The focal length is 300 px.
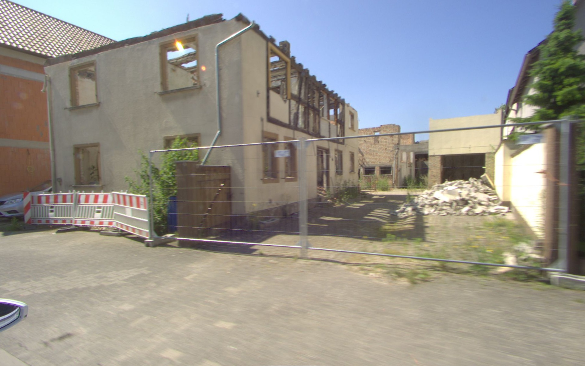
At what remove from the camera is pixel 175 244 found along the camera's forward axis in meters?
6.56

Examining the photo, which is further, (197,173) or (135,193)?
(135,193)

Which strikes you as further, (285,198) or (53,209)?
(53,209)

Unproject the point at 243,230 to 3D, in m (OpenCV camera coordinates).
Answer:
(-1.26, 1.02, 7.67)

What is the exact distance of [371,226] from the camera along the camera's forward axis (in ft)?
28.6

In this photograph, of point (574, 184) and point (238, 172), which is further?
point (238, 172)

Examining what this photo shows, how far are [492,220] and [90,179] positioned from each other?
46.5ft

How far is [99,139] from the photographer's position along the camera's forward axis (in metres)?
9.78

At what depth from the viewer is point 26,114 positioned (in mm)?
13382

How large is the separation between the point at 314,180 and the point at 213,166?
540cm

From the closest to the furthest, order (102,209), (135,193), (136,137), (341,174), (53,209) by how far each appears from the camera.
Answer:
1. (135,193)
2. (136,137)
3. (102,209)
4. (53,209)
5. (341,174)

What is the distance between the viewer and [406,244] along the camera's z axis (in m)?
6.06

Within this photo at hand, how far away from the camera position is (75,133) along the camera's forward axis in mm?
10252

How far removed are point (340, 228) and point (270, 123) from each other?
11.9 feet

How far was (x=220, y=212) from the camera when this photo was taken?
7404mm

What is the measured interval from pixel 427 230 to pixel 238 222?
4858 millimetres

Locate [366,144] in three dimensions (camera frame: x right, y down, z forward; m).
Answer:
(7.54, -4.36, 30.83)

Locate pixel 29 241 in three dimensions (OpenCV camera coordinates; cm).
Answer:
(-664, 128, 753)

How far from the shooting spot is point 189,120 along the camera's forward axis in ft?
27.2

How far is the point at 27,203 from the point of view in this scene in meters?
9.58

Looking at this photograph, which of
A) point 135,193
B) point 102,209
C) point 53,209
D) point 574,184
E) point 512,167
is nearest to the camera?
point 574,184

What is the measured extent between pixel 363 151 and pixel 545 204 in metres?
27.2

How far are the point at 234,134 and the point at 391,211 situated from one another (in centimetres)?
667
